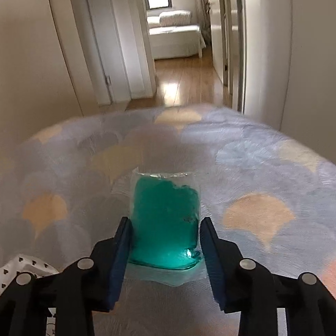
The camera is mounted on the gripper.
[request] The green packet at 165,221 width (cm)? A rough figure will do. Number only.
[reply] 4
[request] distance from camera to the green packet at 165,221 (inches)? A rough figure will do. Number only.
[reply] 5
